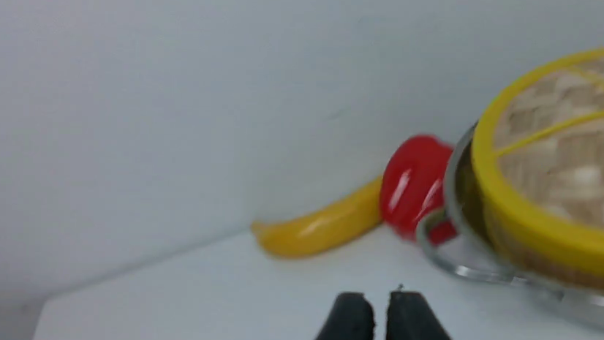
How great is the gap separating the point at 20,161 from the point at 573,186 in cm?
43.0

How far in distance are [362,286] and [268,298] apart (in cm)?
7.5

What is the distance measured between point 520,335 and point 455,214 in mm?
86

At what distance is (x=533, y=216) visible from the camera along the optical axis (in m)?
0.37

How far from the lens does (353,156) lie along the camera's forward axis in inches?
23.84

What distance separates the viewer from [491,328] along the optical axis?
16.44 inches

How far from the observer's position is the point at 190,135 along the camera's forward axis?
1.884 ft

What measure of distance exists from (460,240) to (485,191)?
3.75 inches

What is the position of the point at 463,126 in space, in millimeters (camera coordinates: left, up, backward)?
(-150, 40, -602)

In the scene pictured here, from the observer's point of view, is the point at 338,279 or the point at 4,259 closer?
the point at 338,279

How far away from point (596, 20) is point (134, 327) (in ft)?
1.53

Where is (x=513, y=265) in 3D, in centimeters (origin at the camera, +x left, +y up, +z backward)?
(-12.8, -5.8, -38.9)

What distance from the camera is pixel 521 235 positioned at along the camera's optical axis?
37.8 cm

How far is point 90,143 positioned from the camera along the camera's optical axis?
1.850 feet

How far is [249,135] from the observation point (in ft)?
1.91

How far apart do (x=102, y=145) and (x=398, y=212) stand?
25.1 centimetres

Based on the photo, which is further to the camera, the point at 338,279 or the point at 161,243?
the point at 161,243

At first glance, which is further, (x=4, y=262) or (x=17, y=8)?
(x=4, y=262)

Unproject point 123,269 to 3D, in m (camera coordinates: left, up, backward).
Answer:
(0.165, -0.093, -0.636)

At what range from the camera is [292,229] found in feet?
1.77

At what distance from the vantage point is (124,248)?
626 mm
